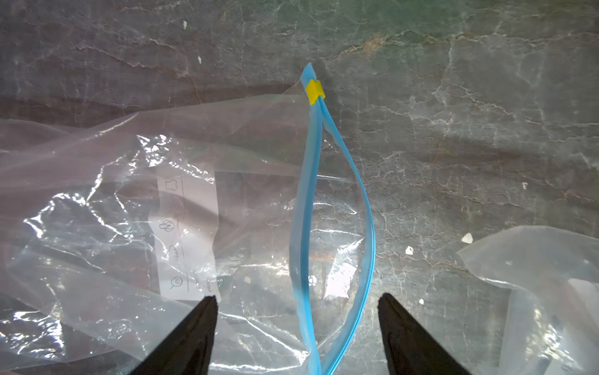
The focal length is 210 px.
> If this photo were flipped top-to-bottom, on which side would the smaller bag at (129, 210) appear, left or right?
Left
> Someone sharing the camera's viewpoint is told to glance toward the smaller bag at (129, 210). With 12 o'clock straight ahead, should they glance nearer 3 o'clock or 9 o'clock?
9 o'clock
